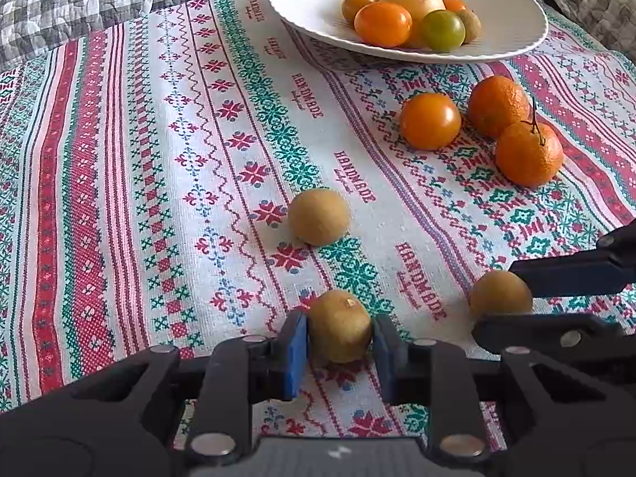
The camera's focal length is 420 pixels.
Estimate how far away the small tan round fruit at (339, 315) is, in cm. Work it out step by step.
Real span ≈ 2.8 cm
Edge pixels: (339, 289), (339, 362)
Span in the image = 362 - 289 = 73 px
Depth = focal length * real span / span in the image = 420 * 2.8 / 73 = 16.1 cm
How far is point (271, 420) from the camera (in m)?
0.146
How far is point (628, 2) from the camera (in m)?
0.312
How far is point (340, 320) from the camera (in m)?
0.152
